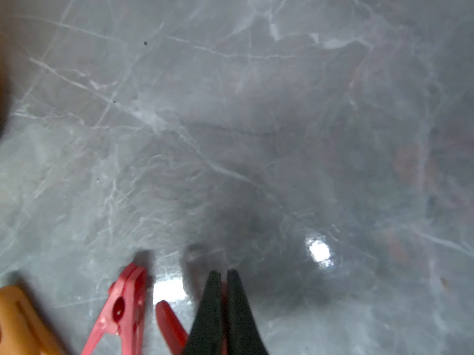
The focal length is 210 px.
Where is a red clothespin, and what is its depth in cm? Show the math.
Location: (119, 320)
Opposite edges: (103, 307), (143, 324)
Size in pixels = √((143 - 103)² + (324 - 307)²) = 43 px
Real size ≈ 2.2 cm
Depth = focal length · real size / size in pixels = 210 · 2.2 / 43 = 10.7 cm
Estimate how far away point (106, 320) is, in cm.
9.8
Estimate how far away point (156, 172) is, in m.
0.105
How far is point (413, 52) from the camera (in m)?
0.094
